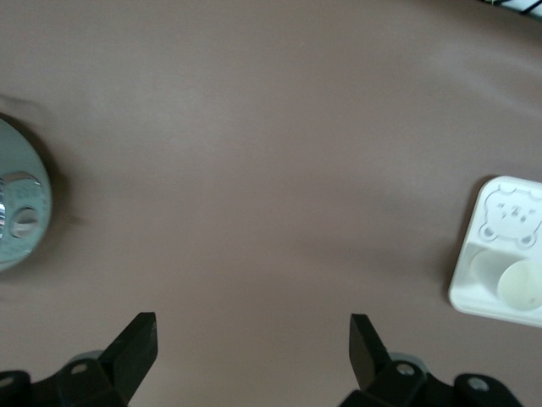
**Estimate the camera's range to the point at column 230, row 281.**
About 52.8 cm

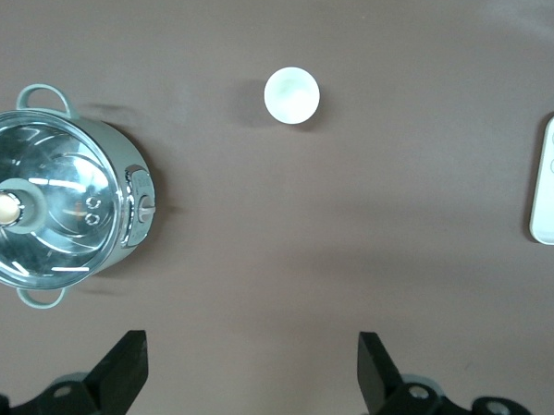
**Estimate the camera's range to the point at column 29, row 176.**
About 53.3 cm

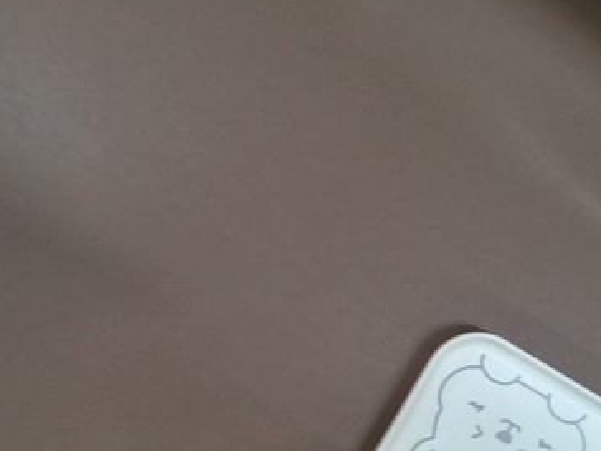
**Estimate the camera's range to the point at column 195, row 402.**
About 38.7 cm

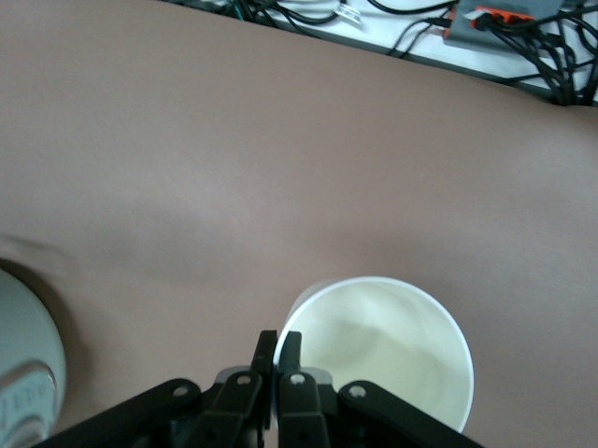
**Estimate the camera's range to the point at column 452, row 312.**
About 38.6 cm

